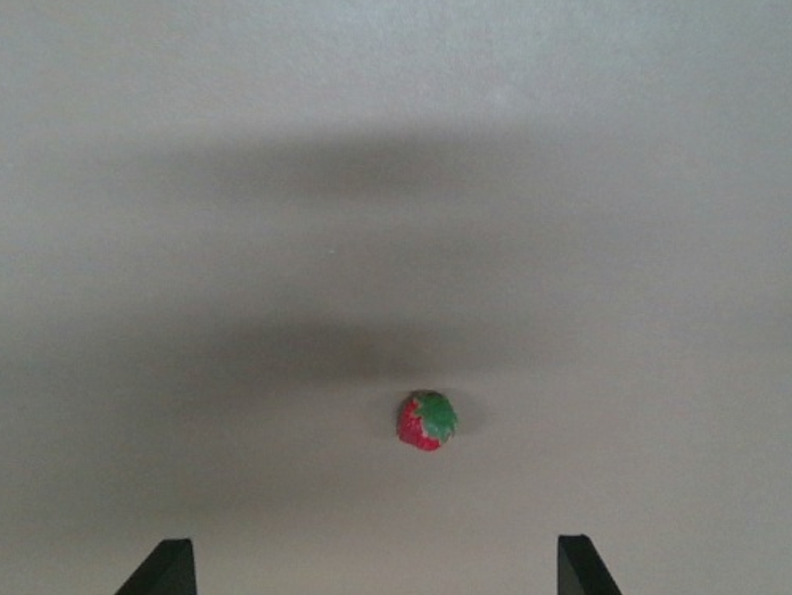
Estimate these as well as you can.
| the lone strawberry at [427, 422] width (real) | 1.4 in |
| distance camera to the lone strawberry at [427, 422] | 13.8 in |
